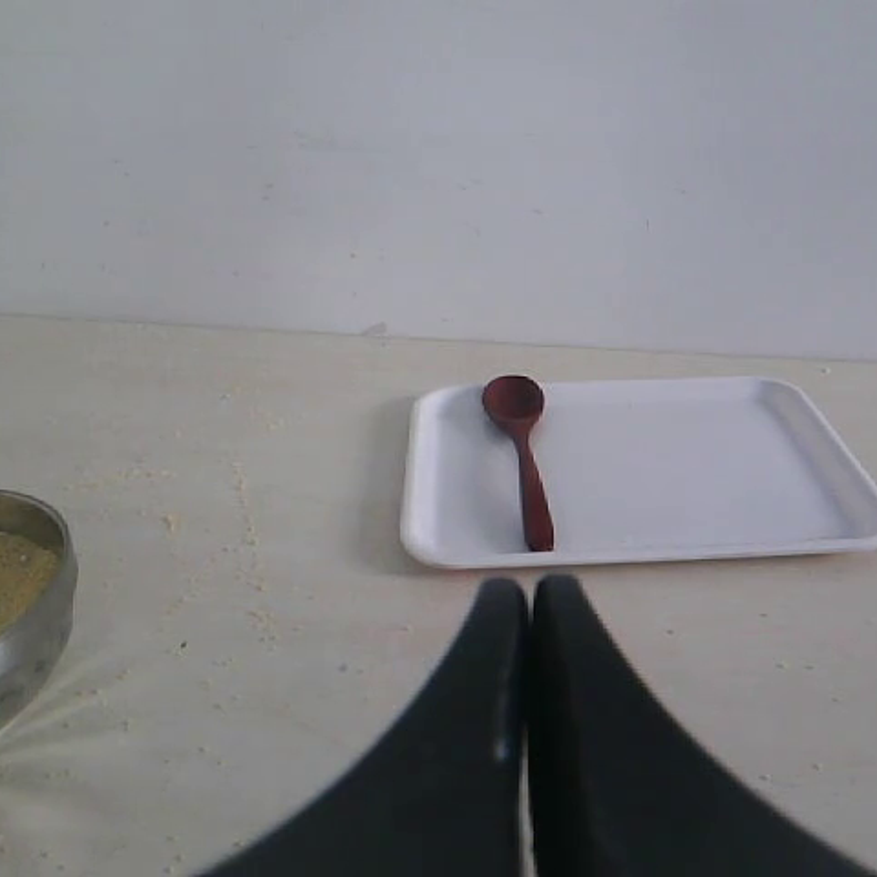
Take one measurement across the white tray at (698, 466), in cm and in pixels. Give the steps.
Physical size ≈ 26.3 cm
Edge pixels: (406, 479), (859, 464)
Size in pixels = √((859 − 406)² + (479 − 464)²) = 453 px
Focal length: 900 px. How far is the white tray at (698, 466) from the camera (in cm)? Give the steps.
Depth = focal length × physical size / size in pixels = 900 × 26.3 / 453 = 52.3 cm
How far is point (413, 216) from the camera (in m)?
0.668
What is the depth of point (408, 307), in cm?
70.5
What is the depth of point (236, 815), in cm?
33.3
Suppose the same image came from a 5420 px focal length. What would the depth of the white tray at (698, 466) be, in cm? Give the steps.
Depth = focal length × physical size / size in pixels = 5420 × 26.3 / 453 = 314.7 cm
